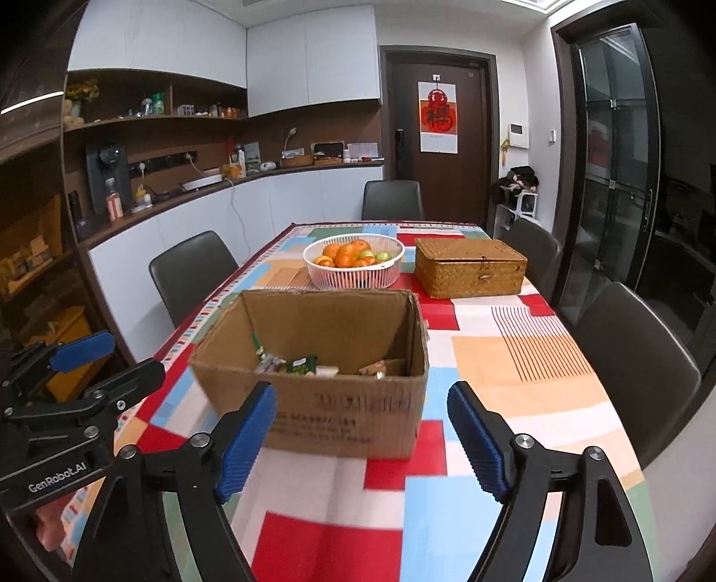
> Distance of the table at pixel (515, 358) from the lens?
About 17 in from the camera.
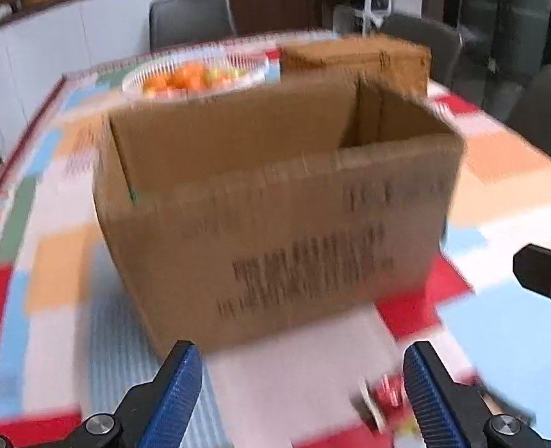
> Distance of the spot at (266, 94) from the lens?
About 13 in from the camera.
